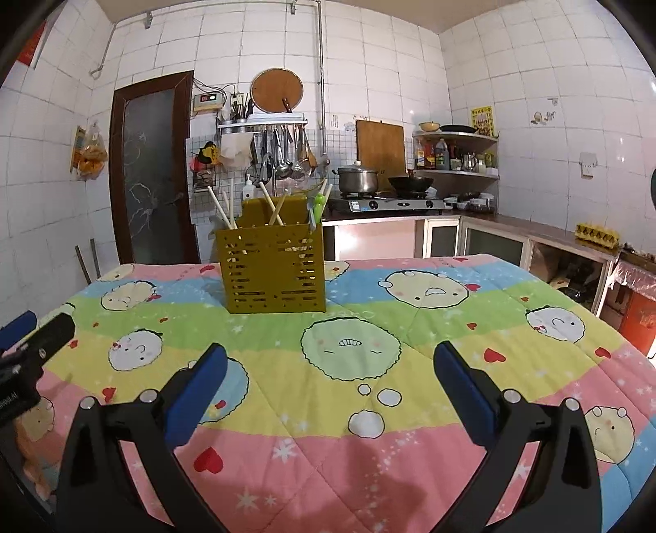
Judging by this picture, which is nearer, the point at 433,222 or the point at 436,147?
the point at 433,222

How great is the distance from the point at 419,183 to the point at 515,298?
1355 mm

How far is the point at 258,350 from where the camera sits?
0.274 metres

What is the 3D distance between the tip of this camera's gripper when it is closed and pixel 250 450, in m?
0.120

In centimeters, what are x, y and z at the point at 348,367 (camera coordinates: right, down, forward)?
(2.0, 10.1, 24.5)

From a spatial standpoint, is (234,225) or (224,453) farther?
(234,225)

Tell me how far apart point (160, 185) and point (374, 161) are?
157.8 centimetres

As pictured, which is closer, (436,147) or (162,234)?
(162,234)

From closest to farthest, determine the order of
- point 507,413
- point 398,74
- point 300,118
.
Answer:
point 507,413, point 300,118, point 398,74

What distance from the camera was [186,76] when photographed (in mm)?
1158

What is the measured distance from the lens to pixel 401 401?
19.5 cm

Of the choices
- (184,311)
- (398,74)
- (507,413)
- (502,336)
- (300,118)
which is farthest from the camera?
(398,74)

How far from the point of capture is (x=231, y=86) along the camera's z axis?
1298 mm

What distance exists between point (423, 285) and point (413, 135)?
1.940 m

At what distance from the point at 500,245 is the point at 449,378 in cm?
152.5

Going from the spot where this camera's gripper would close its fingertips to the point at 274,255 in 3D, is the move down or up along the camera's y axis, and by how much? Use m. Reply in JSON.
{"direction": "up", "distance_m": 0.056}

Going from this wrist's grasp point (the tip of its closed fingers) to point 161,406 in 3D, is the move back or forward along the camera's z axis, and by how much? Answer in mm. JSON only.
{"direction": "back", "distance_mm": 68}

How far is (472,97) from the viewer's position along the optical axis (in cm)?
162.1

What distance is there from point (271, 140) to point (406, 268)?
1392 millimetres

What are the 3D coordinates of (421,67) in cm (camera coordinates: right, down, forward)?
(86.6, -189.3, 169.3)

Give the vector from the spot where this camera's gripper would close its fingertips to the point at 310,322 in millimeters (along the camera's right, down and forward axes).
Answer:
(-26, 34, 203)

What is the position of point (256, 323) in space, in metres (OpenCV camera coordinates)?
(-0.100, 0.075, 0.333)

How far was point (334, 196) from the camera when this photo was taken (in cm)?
161.3

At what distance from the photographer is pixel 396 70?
163.4 centimetres

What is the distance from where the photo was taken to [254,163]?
1502 millimetres

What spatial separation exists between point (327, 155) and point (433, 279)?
4.850 feet

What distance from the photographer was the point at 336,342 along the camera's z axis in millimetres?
284
